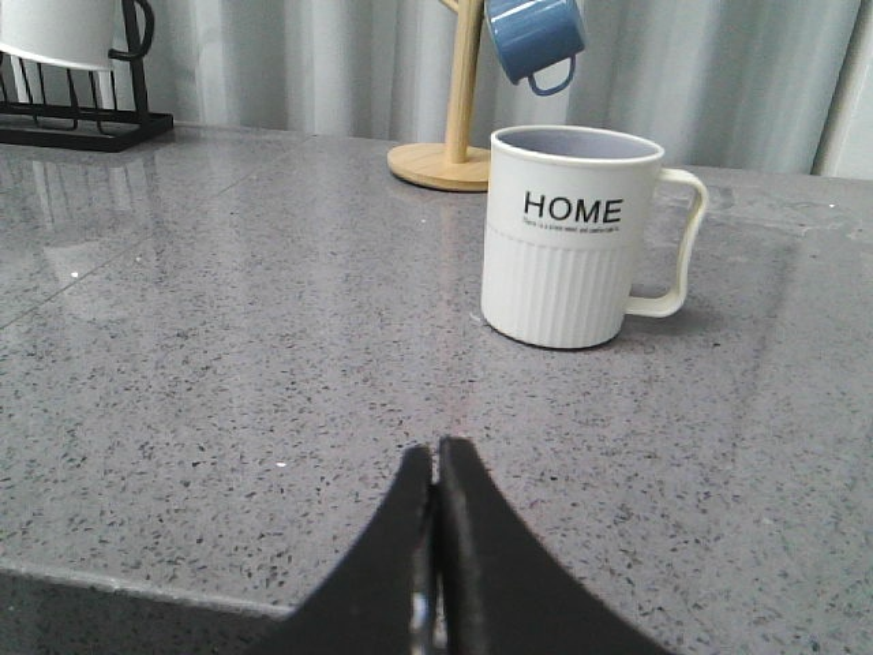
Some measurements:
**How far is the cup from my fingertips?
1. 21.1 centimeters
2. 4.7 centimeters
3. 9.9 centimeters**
1

